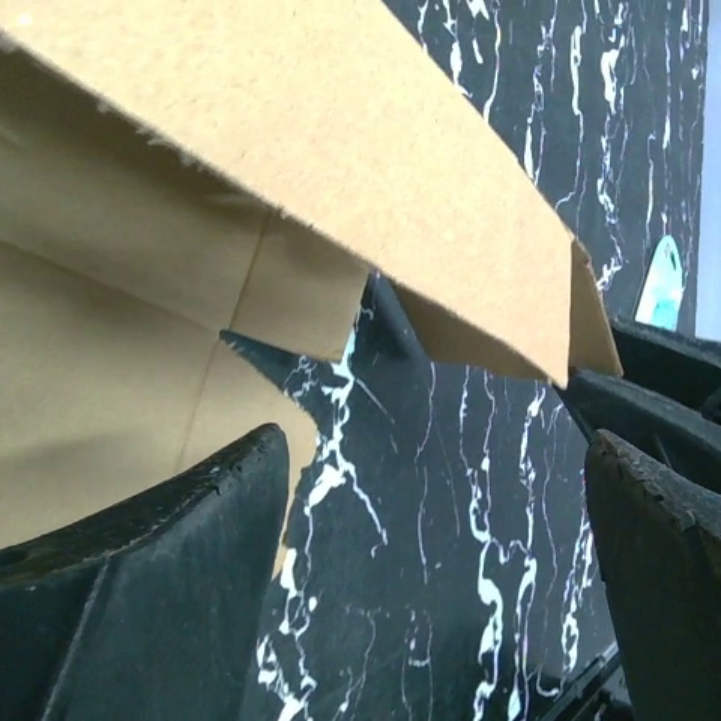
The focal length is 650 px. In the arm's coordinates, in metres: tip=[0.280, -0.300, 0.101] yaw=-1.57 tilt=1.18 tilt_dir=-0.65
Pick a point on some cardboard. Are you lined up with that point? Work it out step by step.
Cardboard: pixel (77, 221)
Spot straight below the gripper: (204, 415)
Error right in the image ≈ -0.037 m
Error up in the image ≈ 0.053 m
Image right, in the arm's axes = (cos(yaw), sin(yaw)) = (cos(-1.57), sin(-1.57)) = (0.001, -1.000)
Image up, in the arm's axes = (-sin(yaw), cos(yaw)) = (1.000, 0.001)
Move = error right × image right + error up × image up = -0.037 × (0.001, -1.000) + 0.053 × (1.000, 0.001) = (0.053, 0.037) m
New position = tip + move = (0.280, -0.300) + (0.053, 0.037) = (0.333, -0.263) m
Length of the move = √(0.053² + 0.037²) = 0.065 m
Lined up (within 0.02 m)? 0.065 ≥ 0.02, so no
